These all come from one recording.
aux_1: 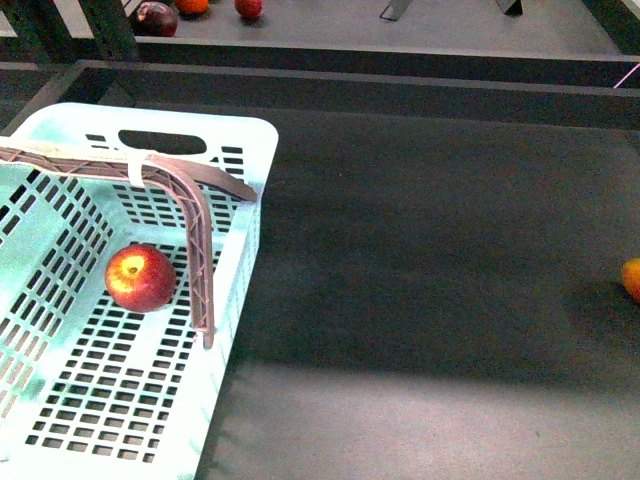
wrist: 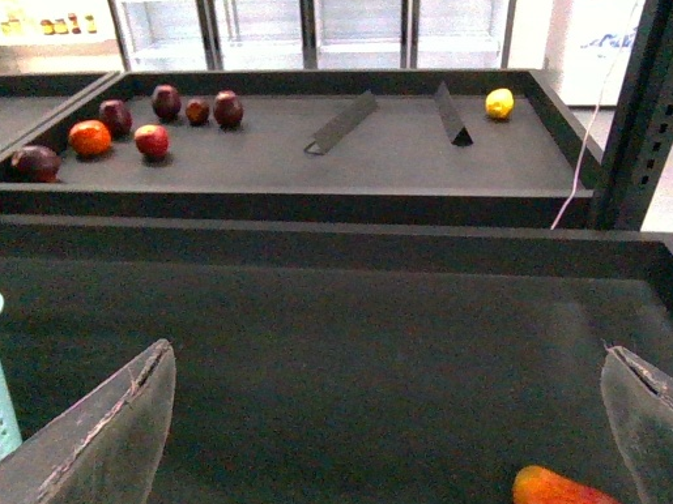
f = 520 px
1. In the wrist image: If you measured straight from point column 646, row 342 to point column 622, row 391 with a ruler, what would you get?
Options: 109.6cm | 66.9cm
66.9cm
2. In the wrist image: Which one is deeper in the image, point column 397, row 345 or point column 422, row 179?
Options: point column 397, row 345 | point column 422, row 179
point column 422, row 179
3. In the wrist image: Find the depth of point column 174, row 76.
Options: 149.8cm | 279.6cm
149.8cm
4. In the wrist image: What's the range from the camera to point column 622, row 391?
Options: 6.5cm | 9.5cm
9.5cm
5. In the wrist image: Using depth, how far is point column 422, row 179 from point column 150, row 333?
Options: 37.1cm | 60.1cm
60.1cm
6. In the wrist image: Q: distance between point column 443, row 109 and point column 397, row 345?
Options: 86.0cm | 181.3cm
86.0cm
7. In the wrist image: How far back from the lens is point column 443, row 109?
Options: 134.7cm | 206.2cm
134.7cm
